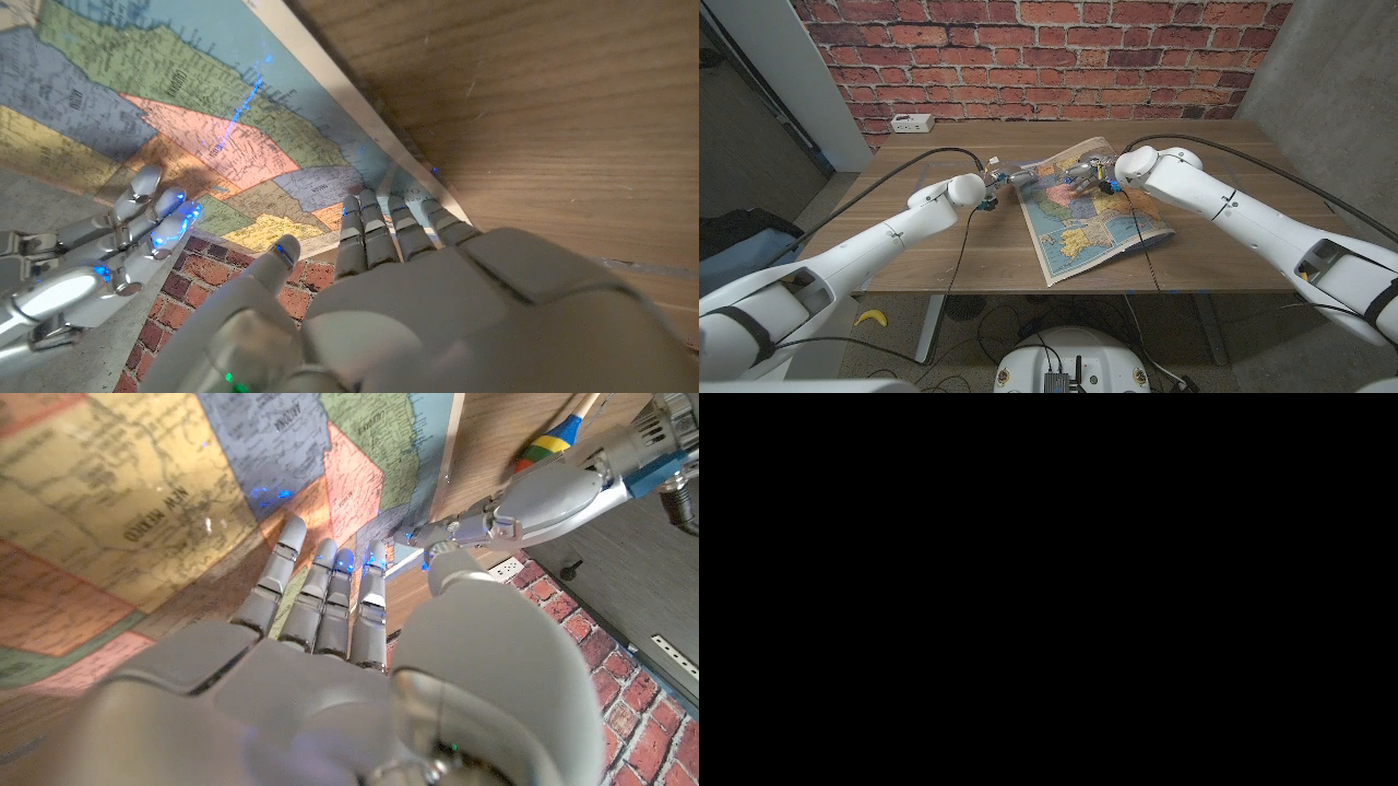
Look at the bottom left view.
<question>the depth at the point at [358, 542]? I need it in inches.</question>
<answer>Approximately 10.4 in.</answer>
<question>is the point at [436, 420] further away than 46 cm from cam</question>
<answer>no</answer>
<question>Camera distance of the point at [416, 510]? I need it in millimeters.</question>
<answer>I'd say 283 mm.</answer>
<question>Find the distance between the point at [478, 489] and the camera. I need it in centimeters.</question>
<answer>Estimated at 33.0 cm.</answer>
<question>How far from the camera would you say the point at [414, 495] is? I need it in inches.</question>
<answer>Roughly 10.2 in.</answer>
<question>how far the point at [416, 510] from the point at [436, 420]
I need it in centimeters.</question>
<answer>The distance is about 9.0 cm.</answer>
